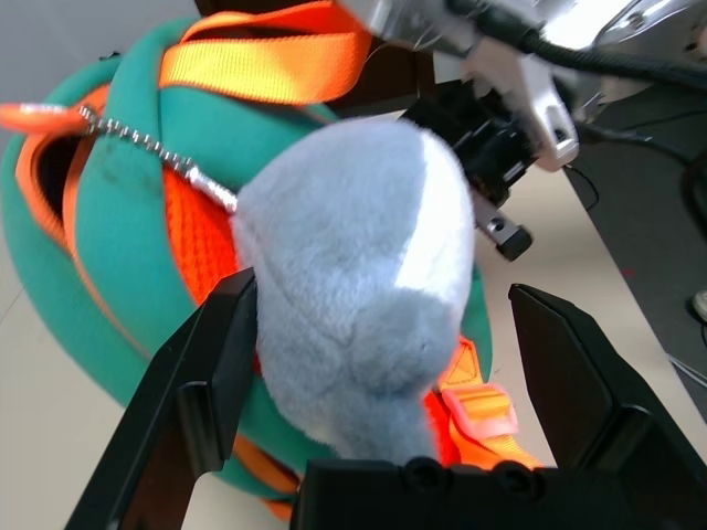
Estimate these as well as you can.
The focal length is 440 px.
[INFO] depth reading for point column 268, row 300 (metres): 0.11
[INFO] depth reading for point column 92, row 455 (metres): 0.33
[INFO] depth reading for point column 281, row 43 (metres): 0.14
